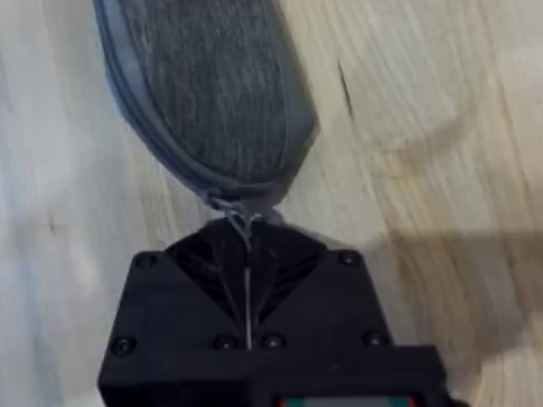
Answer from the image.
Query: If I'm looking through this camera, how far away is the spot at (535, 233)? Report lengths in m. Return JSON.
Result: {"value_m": 0.189}
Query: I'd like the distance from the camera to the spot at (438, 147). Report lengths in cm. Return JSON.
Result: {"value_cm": 20.1}
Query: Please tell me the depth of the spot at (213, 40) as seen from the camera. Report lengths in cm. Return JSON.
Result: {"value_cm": 16.6}
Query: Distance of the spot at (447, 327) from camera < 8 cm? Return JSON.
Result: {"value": false}
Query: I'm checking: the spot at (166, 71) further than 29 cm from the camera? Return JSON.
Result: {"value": false}
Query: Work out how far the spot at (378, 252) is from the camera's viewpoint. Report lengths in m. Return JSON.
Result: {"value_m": 0.208}
